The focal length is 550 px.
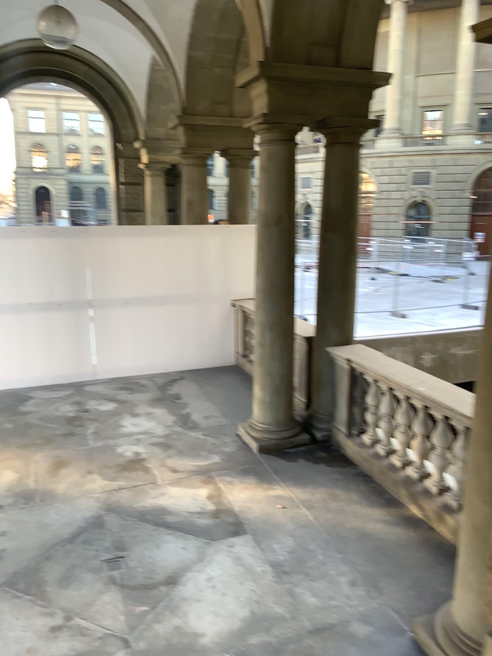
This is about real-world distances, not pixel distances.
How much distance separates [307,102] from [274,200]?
896 mm

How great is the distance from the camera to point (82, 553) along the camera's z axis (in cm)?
376

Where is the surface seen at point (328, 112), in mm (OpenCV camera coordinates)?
(750, -1880, 4934)

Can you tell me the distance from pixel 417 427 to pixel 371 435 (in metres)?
0.71

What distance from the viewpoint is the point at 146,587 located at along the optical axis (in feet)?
11.3

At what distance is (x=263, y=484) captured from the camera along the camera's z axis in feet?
15.4

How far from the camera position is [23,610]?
3217mm

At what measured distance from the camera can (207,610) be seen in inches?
127

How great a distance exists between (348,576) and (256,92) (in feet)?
13.0

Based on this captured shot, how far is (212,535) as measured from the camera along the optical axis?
13.0 feet

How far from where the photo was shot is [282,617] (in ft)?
10.4

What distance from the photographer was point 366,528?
4.05 m

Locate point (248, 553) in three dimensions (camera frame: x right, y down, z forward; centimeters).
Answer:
(2, 160, 376)

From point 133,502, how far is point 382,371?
2.34m

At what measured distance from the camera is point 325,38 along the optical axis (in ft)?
15.5

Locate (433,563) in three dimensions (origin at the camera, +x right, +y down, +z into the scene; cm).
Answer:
(125, 161, 363)

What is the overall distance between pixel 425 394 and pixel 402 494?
0.87 m
